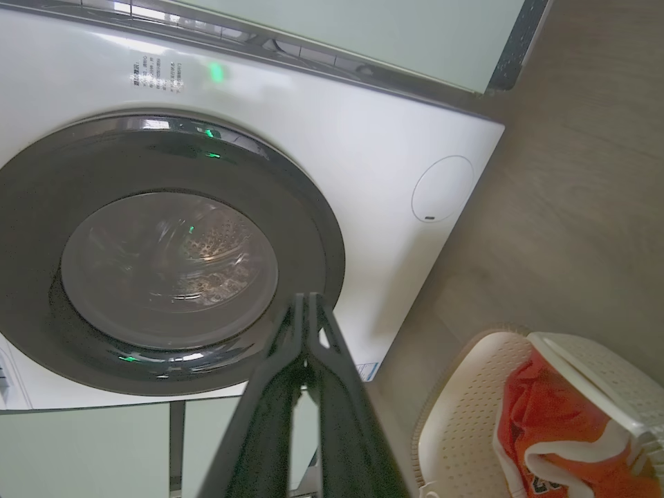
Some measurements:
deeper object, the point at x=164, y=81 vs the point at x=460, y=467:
point at x=460, y=467
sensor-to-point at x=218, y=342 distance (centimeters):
58
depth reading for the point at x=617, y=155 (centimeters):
43
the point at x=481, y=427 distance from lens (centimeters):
46
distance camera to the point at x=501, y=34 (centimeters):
44
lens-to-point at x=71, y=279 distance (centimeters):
43
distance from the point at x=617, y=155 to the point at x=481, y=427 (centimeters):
38
